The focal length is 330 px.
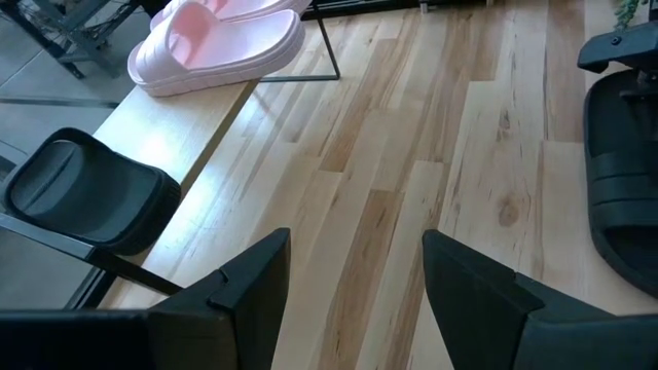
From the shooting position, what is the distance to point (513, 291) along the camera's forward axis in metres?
0.065

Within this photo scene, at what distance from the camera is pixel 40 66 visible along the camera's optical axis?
369.7 centimetres

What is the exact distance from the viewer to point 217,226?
0.459 m

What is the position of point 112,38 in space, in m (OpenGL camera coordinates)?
(-2.157, 1.475, -3.252)

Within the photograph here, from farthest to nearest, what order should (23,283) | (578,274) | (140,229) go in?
(23,283) → (578,274) → (140,229)

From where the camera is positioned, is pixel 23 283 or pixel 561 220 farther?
pixel 23 283

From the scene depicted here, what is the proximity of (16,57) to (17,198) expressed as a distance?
5.030 meters

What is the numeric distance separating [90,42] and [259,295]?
3.723 m

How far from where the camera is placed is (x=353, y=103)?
51.2 centimetres

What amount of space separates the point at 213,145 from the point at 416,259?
23.7 centimetres

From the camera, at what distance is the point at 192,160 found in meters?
0.315

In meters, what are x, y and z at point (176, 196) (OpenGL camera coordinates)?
(-0.128, -0.007, -0.274)

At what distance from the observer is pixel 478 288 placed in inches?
2.82

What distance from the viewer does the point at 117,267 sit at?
261mm

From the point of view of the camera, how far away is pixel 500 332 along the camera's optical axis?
64mm

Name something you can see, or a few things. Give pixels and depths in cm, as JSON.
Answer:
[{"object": "held slide", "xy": [622, 176], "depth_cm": 27.5}]

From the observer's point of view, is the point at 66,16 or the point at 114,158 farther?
the point at 66,16

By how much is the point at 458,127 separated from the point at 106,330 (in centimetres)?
43.9
